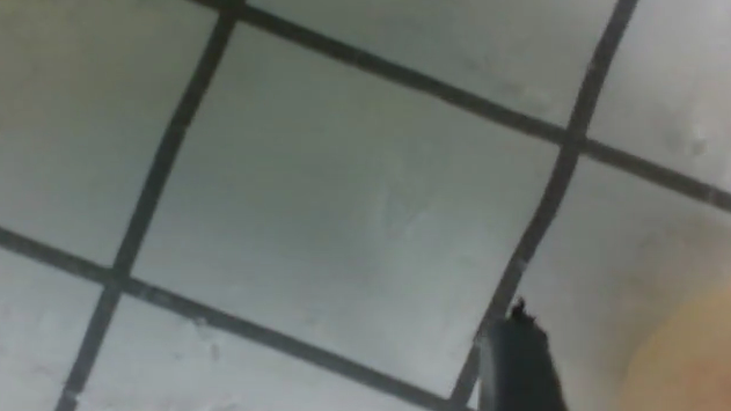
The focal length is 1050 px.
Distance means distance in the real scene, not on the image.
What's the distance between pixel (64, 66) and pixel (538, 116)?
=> 64 mm
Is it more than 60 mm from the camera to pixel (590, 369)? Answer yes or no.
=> yes
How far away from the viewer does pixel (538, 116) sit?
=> 143 mm
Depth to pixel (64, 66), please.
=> 139 mm
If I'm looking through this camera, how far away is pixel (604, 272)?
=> 145 mm
